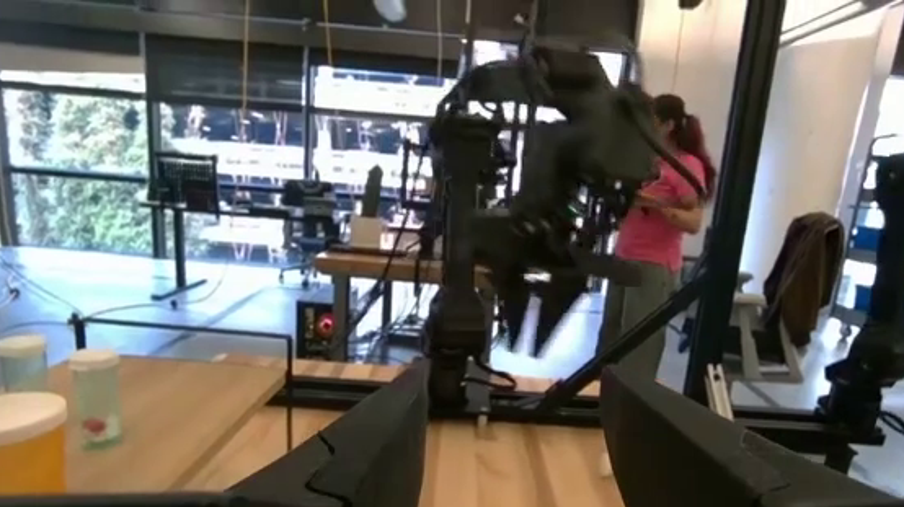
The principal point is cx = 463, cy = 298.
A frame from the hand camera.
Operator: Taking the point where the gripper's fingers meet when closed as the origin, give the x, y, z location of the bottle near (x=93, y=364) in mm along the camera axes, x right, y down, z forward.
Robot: (-242, 22, 218)
